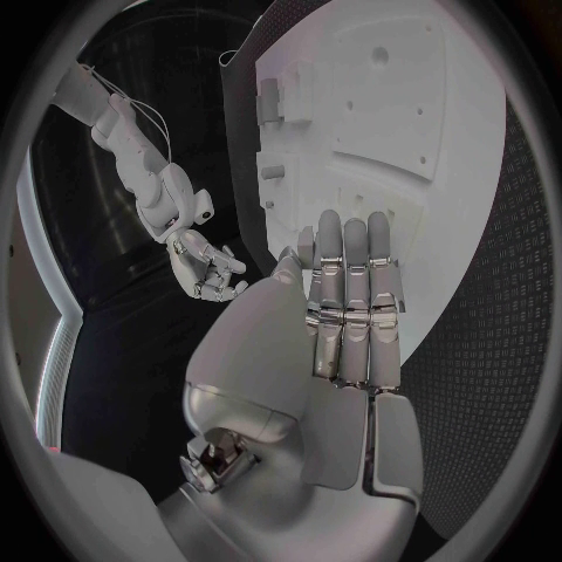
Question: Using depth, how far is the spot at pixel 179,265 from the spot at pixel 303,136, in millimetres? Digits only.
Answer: 272

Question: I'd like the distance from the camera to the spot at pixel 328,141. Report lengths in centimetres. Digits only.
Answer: 15.7

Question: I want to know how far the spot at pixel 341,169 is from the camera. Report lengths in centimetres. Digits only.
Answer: 15.5

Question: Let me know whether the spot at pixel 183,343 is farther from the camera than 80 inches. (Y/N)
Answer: N

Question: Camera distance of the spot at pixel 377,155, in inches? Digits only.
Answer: 4.3

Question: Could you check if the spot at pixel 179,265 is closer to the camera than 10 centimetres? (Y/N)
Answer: N

